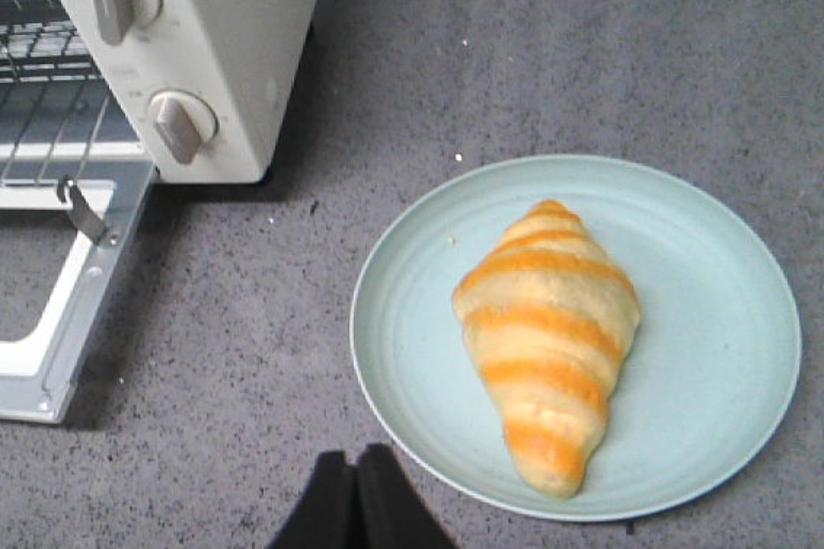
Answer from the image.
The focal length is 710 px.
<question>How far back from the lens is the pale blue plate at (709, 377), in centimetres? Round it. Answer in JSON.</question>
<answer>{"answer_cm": 33}</answer>
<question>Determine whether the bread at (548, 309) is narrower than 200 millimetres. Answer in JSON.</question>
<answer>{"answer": true}</answer>
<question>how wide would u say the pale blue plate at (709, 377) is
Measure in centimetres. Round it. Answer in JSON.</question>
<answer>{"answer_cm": 20}</answer>
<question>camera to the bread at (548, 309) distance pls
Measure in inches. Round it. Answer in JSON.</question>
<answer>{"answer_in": 12}</answer>
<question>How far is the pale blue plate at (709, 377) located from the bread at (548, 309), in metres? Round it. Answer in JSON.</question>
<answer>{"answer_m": 0.08}</answer>
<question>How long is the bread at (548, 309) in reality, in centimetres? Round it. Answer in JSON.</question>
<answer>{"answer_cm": 11}</answer>
